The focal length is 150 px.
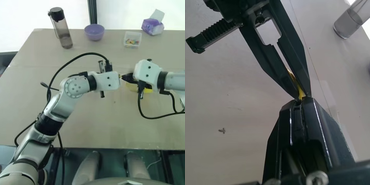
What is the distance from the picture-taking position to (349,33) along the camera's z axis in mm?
491

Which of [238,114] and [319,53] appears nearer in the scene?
[238,114]

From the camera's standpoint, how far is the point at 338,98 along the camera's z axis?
323 mm

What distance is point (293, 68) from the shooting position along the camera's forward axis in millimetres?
107

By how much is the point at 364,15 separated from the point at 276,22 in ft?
1.525

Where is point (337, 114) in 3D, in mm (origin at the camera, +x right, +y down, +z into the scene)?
(121, 44, 299)

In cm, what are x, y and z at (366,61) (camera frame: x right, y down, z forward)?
(30.5, -10.8, 50.0)

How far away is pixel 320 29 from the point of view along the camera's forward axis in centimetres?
41.1

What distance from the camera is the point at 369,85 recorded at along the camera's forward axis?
1.440ft

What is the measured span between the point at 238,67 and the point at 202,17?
8.8 centimetres

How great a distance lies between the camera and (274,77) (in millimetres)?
109

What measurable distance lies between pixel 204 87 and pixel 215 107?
0.087 feet

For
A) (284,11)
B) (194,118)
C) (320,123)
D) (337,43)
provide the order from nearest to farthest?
(320,123) < (284,11) < (194,118) < (337,43)

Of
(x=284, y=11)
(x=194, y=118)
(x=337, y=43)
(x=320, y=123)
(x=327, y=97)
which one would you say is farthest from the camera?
(x=337, y=43)

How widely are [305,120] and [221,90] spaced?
15.0 cm

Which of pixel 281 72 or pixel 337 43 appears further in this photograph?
pixel 337 43

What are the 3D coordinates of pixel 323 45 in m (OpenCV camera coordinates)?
(0.118, -0.122, 0.386)

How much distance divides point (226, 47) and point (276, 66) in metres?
0.143

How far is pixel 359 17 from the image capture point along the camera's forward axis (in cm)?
45.2

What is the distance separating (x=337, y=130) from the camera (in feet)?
0.209

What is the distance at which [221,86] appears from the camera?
194 mm

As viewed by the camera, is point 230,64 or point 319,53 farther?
point 319,53

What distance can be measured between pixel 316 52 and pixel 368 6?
9.39 inches
